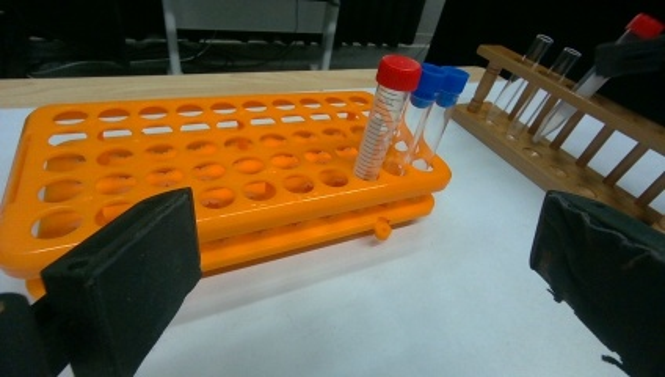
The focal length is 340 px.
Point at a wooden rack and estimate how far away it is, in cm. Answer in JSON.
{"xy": [560, 172], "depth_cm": 33.2}
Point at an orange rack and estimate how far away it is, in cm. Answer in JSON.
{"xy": [259, 151], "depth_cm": 21.1}
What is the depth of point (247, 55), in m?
1.953
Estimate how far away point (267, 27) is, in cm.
162.5
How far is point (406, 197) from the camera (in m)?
0.220
